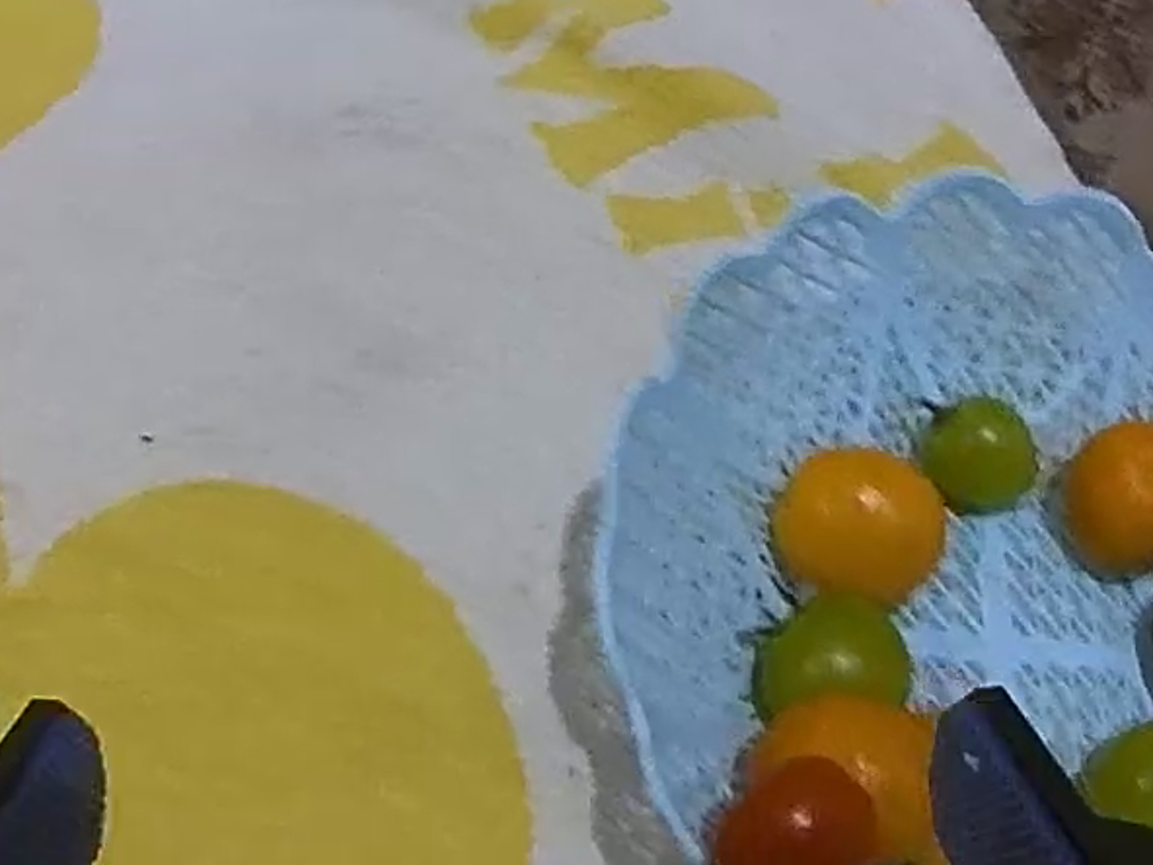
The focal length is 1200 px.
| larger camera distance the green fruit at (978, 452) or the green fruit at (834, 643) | The green fruit at (978, 452). |
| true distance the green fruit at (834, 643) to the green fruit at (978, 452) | 0.071 m. |
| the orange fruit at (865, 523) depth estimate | 0.263 m. |
